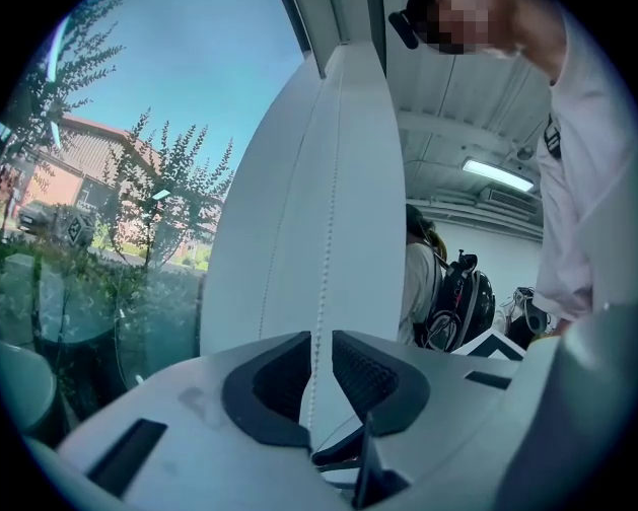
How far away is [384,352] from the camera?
0.061 metres

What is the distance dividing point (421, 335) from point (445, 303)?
0.162m

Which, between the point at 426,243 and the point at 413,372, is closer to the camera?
the point at 413,372

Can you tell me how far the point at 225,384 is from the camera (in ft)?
0.133

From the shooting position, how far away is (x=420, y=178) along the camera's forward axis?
1.830 m

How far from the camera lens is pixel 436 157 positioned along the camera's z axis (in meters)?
1.405

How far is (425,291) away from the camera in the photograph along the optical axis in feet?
1.672

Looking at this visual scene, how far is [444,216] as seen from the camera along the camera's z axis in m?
2.005

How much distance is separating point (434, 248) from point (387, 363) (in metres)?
0.684

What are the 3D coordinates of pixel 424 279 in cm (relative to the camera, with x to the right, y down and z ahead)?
(40.2, 9.0, 51.2)

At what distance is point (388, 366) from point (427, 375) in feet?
0.052

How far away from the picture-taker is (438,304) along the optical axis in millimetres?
490

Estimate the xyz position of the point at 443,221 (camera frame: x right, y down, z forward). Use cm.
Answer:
(207.2, -57.5, 210.7)

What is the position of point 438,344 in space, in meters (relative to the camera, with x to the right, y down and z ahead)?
(0.467, 0.345, 0.454)

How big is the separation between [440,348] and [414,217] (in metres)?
0.580

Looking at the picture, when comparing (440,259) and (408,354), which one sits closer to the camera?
(408,354)

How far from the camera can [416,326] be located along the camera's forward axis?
53.3 centimetres

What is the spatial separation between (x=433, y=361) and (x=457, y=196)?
2.851m

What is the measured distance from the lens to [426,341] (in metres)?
0.492

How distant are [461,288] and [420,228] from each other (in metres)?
0.310
